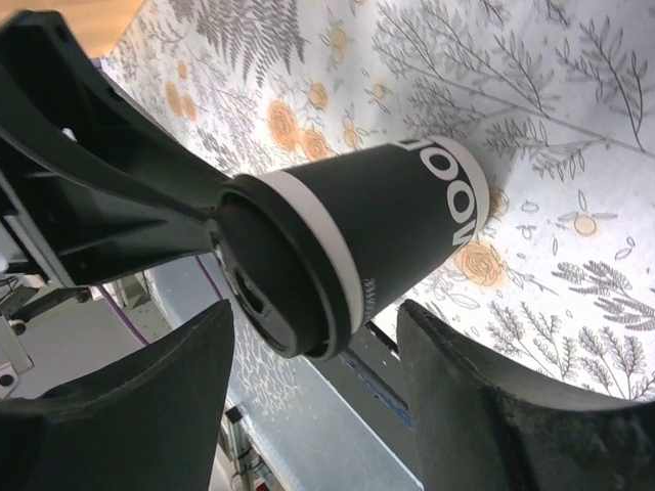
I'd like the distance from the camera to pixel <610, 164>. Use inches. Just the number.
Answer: 7.1
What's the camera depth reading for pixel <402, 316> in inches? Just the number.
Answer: 5.5
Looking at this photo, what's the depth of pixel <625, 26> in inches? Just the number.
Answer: 6.3
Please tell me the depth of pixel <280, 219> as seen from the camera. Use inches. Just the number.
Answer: 6.3
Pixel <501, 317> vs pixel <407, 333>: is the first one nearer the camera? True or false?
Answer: False
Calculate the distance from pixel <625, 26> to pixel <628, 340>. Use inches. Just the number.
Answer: 5.2
